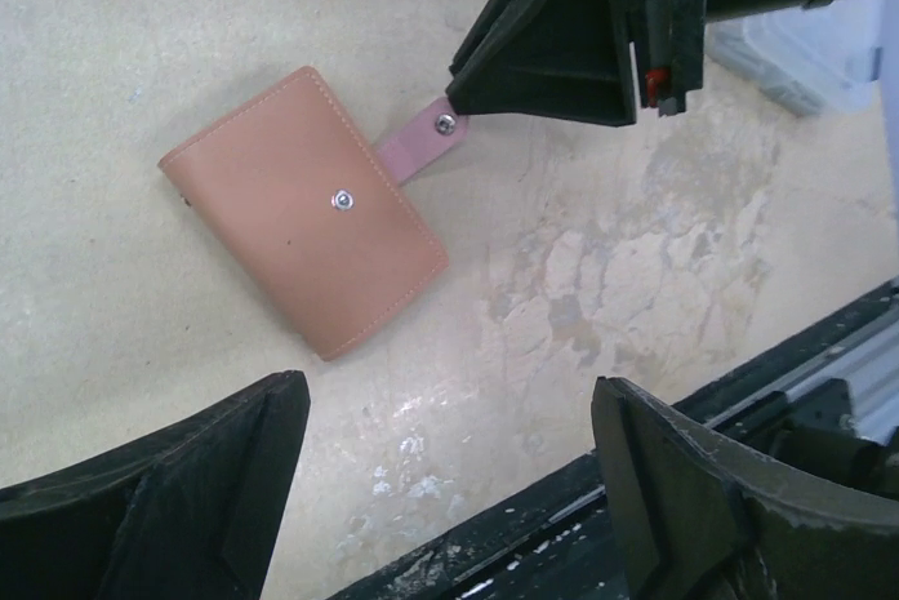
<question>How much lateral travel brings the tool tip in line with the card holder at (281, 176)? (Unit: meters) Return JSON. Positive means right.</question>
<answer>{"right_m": -0.071}</answer>
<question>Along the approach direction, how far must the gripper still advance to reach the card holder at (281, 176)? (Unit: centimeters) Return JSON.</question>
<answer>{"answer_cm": 10.5}</answer>
